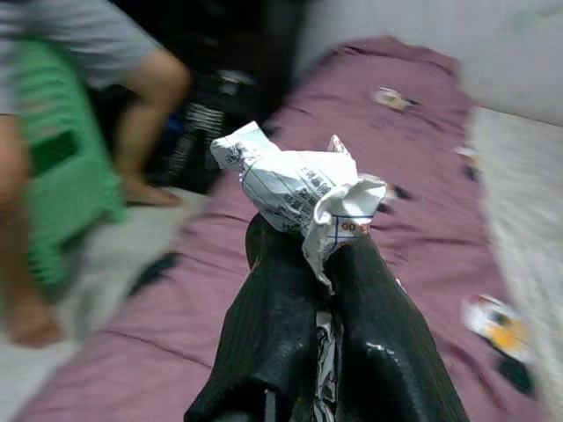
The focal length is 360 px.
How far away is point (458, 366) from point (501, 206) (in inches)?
17.80

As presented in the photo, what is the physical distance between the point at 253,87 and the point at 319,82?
0.637 ft

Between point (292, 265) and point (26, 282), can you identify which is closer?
point (292, 265)

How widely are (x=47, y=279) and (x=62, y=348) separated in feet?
0.589

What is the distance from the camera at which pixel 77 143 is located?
85.1 cm

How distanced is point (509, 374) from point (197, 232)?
1.366 feet

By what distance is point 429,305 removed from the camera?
1.479 ft

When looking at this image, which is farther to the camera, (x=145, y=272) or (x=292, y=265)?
(x=145, y=272)

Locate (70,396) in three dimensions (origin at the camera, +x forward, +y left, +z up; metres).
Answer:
(0.305, 0.181, -0.160)

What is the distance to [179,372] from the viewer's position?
0.331 metres

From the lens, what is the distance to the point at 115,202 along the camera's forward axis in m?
1.024

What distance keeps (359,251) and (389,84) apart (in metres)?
1.055

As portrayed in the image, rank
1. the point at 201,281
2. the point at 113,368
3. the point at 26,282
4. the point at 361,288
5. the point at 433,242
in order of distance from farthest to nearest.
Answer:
the point at 26,282 → the point at 433,242 → the point at 201,281 → the point at 113,368 → the point at 361,288

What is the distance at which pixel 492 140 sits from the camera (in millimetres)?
959

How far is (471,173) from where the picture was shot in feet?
2.434

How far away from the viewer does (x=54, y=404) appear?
0.299 meters

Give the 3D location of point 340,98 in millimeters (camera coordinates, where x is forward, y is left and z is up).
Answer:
(934, -155, 295)

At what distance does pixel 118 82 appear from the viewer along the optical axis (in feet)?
2.780

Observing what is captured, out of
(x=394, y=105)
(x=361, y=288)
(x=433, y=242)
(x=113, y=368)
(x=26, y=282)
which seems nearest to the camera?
(x=361, y=288)

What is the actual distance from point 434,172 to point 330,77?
0.425 m

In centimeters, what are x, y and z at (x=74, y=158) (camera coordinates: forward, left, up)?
(85.0, 49.8, 12.3)

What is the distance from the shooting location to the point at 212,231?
0.505 metres

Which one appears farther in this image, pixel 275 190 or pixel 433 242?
pixel 433 242
